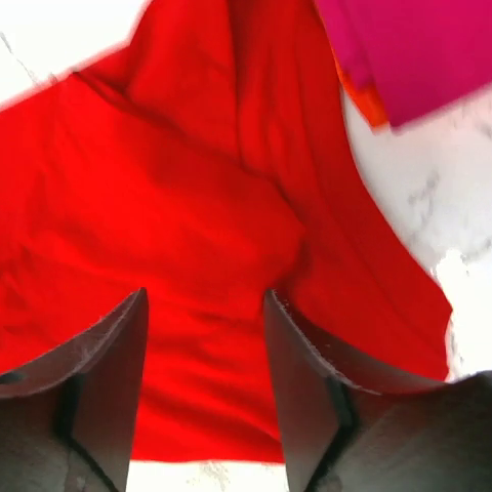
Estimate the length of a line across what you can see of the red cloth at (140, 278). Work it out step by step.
Real span ≈ 24.8 cm
Edge pixels: (52, 83), (221, 458)
Span in the image = √((221 − 52)² + (458 − 83)²) = 411 px
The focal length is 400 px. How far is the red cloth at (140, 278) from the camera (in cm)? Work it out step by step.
Depth = focal length × real span / span in the image = 400 × 24.8 / 411 = 24.1 cm
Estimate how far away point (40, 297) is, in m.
0.274
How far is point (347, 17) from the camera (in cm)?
14.3
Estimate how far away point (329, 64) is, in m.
0.187
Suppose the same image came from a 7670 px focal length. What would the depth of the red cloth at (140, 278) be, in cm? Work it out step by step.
Depth = focal length × real span / span in the image = 7670 × 24.8 / 411 = 462.8 cm
